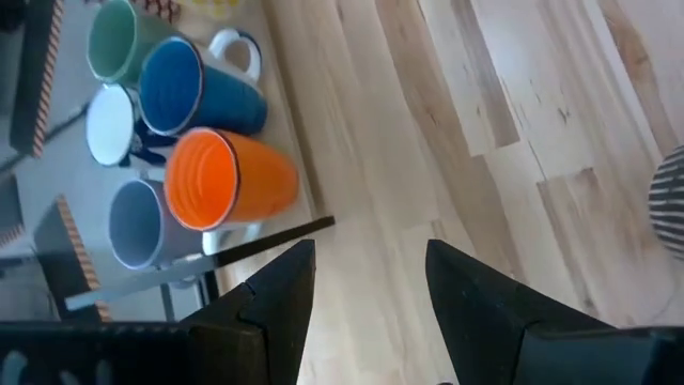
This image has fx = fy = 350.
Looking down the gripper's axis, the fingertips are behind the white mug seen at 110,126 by 239 mm.
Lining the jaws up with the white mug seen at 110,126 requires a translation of 238 mm to the left and 5 mm up.
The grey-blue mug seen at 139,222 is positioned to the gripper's left.
